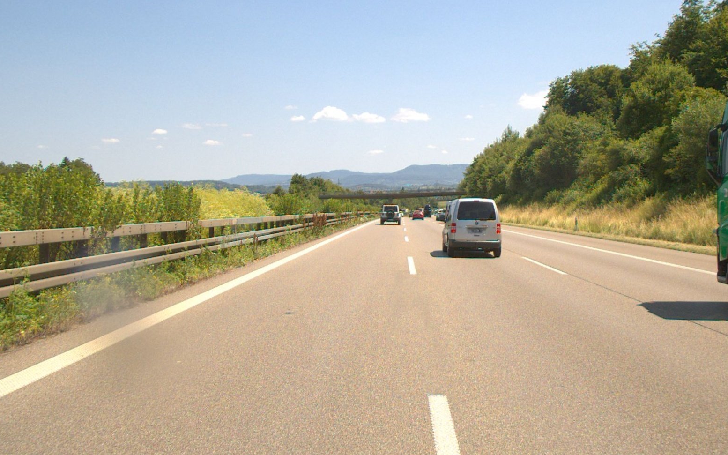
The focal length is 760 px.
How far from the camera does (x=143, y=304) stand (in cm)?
1175

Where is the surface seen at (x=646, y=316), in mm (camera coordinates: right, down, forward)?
(4078, 1226, 10794)

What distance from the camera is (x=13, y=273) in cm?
902

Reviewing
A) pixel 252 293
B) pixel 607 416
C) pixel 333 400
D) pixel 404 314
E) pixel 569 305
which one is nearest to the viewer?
pixel 607 416

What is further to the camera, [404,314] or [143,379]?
[404,314]

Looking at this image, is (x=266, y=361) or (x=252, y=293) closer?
(x=266, y=361)

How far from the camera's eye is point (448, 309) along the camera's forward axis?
11.4 meters

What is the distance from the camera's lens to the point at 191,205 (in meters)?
17.3

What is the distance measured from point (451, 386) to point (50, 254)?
671cm

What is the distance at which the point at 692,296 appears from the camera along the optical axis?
13.2 m

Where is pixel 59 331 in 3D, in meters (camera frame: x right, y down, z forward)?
(-3.55, 1.16, 9.05)

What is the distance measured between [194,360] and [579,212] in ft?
189

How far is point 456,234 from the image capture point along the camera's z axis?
22.7 metres

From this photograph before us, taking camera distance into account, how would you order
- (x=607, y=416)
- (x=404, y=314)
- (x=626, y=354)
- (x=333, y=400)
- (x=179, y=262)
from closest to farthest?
(x=607, y=416) → (x=333, y=400) → (x=626, y=354) → (x=404, y=314) → (x=179, y=262)

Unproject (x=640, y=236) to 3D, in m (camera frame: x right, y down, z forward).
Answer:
(14.25, 0.44, 38.41)

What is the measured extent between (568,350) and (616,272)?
10.8 meters

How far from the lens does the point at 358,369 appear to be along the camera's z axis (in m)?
7.18

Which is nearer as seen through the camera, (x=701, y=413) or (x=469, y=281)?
(x=701, y=413)

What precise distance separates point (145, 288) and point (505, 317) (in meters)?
5.78

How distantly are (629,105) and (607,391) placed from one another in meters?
60.6

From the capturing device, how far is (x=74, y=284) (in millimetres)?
10353

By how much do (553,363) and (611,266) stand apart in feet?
43.2

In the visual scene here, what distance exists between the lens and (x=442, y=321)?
33.7 feet
